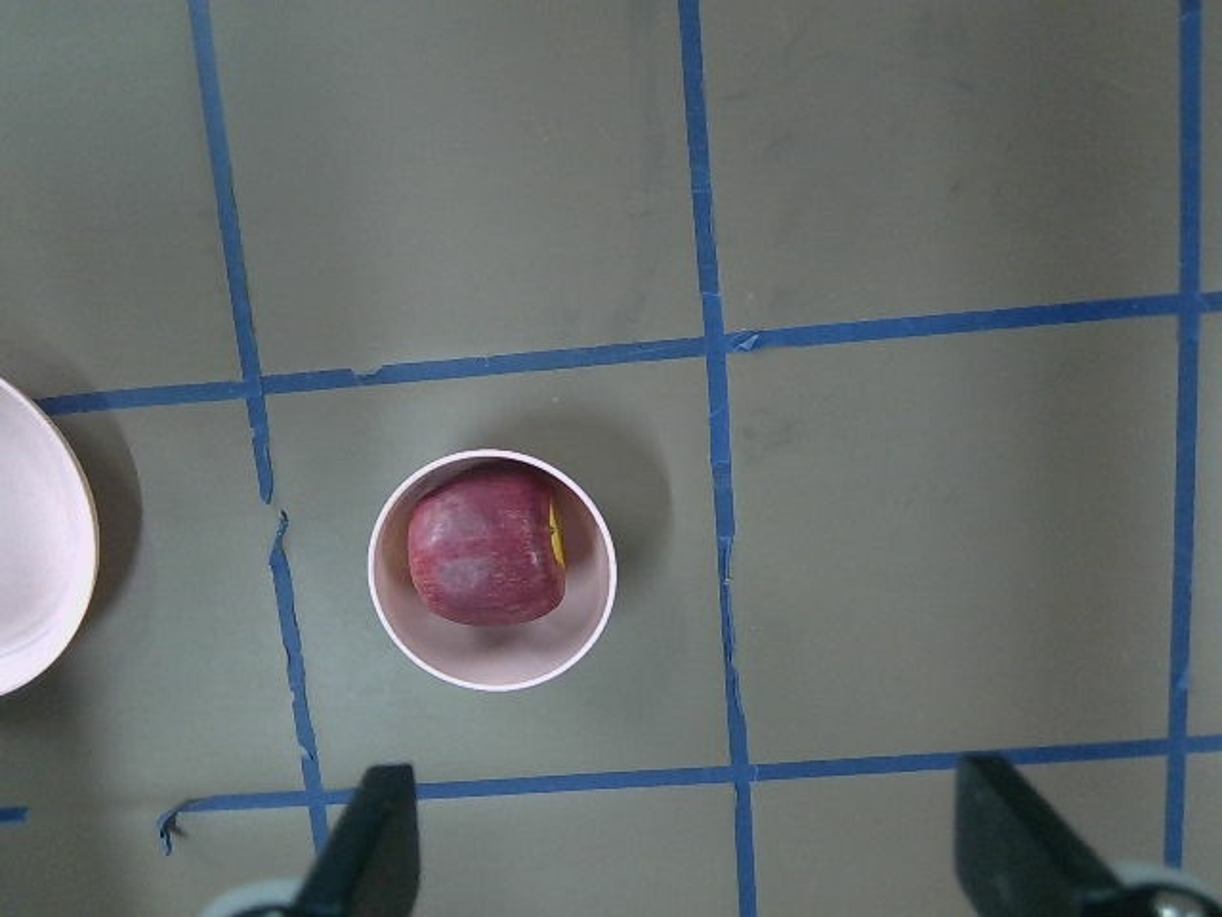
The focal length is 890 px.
range to the dark red apple:
40.1 cm
range to the bowl at pixel (x=510, y=658):
45.2 cm
the dark red apple width:
6.9 cm
the bowl at pixel (x=510, y=658) span across:
11.9 cm
